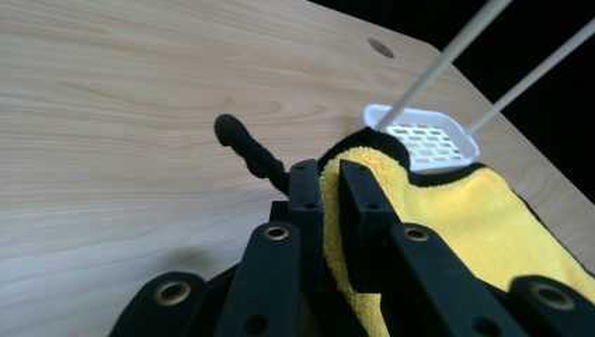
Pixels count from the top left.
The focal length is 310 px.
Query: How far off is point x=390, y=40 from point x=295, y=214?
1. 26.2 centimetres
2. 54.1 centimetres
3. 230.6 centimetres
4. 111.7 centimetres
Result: 2
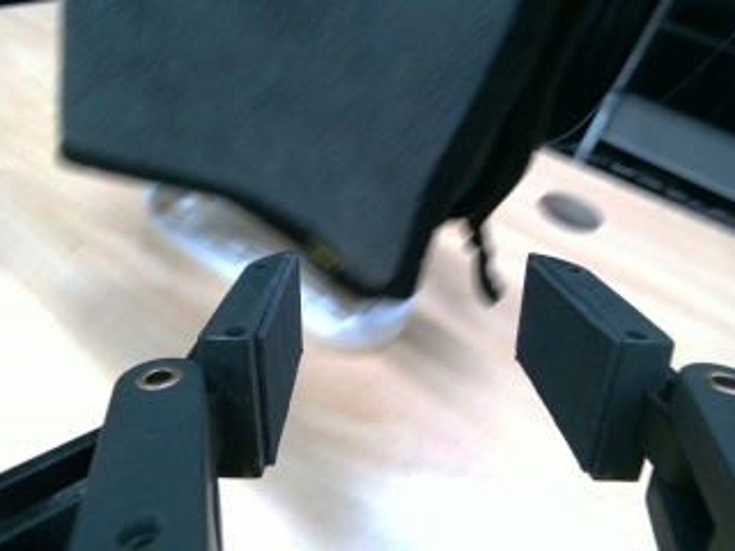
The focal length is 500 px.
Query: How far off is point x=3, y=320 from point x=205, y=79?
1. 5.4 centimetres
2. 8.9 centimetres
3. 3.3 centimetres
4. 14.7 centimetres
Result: 4
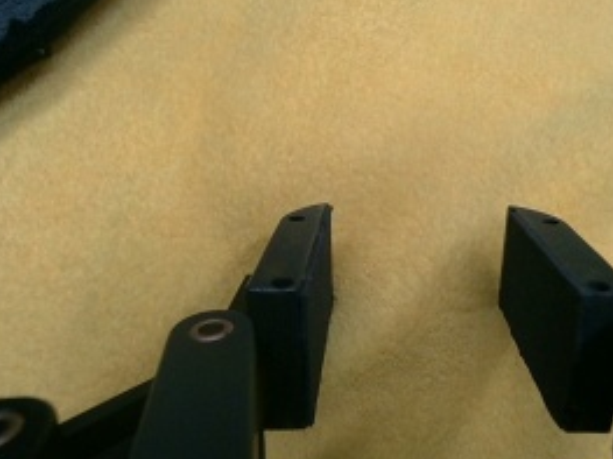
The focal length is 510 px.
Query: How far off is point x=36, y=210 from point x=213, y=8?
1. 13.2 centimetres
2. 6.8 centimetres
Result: 2
